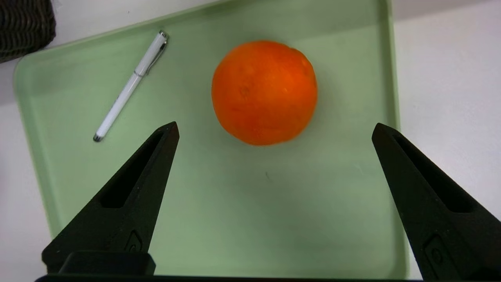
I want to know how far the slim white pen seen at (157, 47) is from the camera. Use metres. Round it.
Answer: It's roughly 0.23 m from the lens.
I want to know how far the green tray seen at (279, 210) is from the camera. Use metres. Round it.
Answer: It's roughly 0.24 m from the lens.
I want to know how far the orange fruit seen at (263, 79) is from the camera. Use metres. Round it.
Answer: It's roughly 0.15 m from the lens.
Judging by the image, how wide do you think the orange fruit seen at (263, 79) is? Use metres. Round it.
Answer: About 0.07 m, judging by the image.
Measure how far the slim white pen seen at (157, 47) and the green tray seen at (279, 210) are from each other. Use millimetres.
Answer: It comes to 188 mm.
